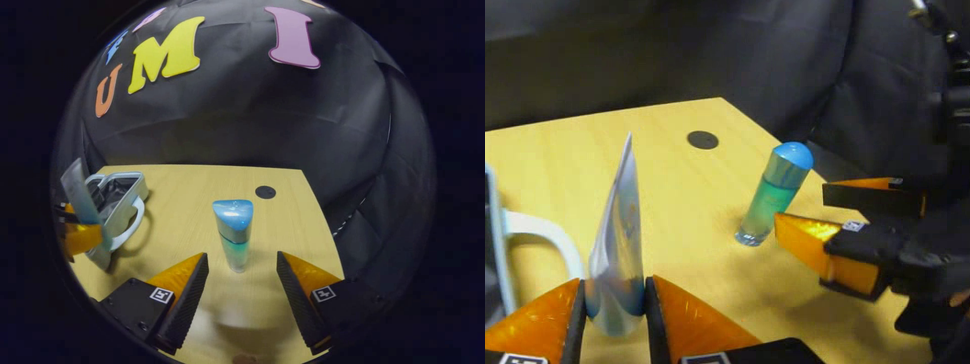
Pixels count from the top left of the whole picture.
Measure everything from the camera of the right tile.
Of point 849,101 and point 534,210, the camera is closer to point 534,210.
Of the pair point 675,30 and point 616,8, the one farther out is point 675,30.
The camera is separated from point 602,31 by 35.0 centimetres.
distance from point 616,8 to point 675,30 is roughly 11.2 centimetres
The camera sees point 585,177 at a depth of 34.2 centimetres.
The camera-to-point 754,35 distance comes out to 51.9 centimetres.
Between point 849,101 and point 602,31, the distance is 56.8 centimetres.
